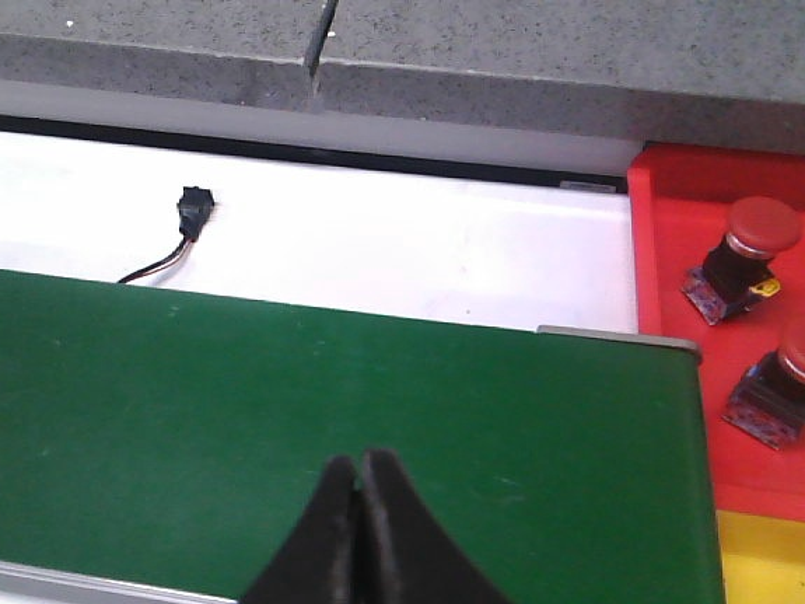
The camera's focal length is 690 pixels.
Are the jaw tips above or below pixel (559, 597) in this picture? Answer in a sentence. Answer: In the picture, the jaw tips are above pixel (559, 597).
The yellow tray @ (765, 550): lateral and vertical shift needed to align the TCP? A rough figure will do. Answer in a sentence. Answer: The gripper is lined up with the yellow tray @ (765, 550) once it moves 0.20 m to the right and 0.15 m down.
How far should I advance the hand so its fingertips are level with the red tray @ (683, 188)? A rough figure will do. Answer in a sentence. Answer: The remaining forward travel before the fingers are even with the red tray @ (683, 188) is 0.38 m.
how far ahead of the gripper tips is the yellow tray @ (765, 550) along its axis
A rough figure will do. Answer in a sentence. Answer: The forward distance from the fingertips along the approach axis to the yellow tray @ (765, 550) is 0.18 m.
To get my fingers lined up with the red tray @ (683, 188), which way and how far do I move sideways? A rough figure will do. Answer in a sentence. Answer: The lateral offset of the red tray @ (683, 188) from the gripper fingertips is 0.22 m to the right.
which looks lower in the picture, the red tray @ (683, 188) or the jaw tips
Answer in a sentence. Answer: In the picture, the jaw tips appear lower than the red tray @ (683, 188).
